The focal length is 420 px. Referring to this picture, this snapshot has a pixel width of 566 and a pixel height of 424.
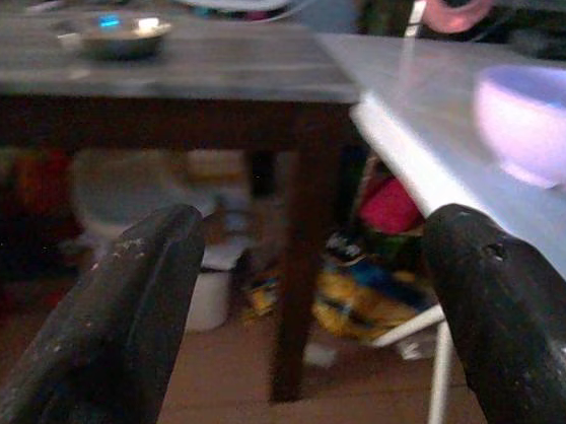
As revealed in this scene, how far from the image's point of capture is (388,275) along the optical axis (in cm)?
91.6

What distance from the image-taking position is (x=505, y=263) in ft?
0.237

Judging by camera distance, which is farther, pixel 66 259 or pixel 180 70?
pixel 66 259

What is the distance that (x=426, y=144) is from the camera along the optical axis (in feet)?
1.210

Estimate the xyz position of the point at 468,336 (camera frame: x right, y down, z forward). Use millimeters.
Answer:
(36, 24, 79)

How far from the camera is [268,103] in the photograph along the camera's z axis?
47.3 cm

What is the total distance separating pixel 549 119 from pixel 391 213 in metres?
0.590

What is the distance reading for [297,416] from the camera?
0.877m

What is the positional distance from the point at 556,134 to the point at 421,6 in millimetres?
576

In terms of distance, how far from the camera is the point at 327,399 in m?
0.914

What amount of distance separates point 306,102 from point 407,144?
0.141 meters

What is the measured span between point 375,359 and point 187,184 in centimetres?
61.9

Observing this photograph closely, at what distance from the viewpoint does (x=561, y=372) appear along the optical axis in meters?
0.057

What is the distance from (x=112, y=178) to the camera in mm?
923

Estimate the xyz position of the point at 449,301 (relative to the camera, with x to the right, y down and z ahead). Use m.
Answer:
(0.036, 0.019, 0.089)

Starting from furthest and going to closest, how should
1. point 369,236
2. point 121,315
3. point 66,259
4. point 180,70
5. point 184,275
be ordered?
point 66,259
point 369,236
point 180,70
point 184,275
point 121,315

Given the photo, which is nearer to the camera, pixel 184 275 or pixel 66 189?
pixel 184 275

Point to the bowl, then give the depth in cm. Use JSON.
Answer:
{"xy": [544, 125], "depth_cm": 27.4}
